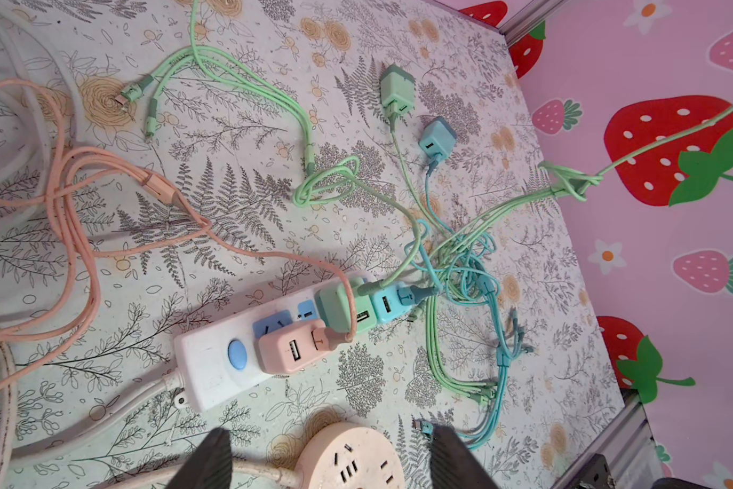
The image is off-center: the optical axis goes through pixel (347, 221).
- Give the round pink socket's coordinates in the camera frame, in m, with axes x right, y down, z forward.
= [0.013, 0.186, 0.288]
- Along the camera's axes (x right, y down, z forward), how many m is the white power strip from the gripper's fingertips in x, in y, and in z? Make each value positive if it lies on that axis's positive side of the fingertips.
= [-0.089, 0.028, 0.156]
